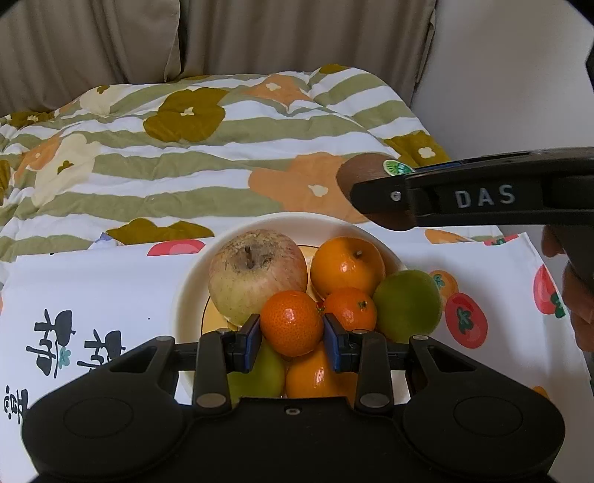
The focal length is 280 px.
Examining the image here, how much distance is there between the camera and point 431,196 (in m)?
0.10

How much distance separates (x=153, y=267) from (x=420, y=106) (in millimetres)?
1297

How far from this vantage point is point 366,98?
787 millimetres

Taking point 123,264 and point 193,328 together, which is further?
point 123,264

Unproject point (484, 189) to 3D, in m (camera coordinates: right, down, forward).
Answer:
(0.062, -0.022, 0.072)

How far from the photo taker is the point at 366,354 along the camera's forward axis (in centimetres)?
8.9

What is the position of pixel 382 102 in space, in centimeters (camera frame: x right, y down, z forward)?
(29.4, -51.1, 77.4)

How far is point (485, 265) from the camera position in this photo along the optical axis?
28.8 cm

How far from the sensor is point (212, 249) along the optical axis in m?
0.22

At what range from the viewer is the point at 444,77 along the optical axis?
2.745 ft

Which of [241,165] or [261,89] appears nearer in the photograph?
[241,165]

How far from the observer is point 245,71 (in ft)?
3.17

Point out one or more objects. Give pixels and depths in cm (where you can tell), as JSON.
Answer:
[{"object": "cream bowl", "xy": [186, 294], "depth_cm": 19.9}, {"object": "small mandarin", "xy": [291, 321], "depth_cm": 13.6}, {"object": "pale apple", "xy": [256, 275], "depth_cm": 17.6}, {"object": "white fruit-print cloth", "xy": [93, 297], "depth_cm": 21.7}, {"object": "kiwi", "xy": [366, 175]}, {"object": "green fruit", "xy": [408, 305], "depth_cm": 17.3}]

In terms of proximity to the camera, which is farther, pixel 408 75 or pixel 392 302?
pixel 408 75

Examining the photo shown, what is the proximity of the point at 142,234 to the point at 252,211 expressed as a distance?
22.7 cm

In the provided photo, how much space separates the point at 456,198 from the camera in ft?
0.28

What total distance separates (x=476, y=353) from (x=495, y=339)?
1.43 inches

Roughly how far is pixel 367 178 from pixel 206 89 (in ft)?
2.60
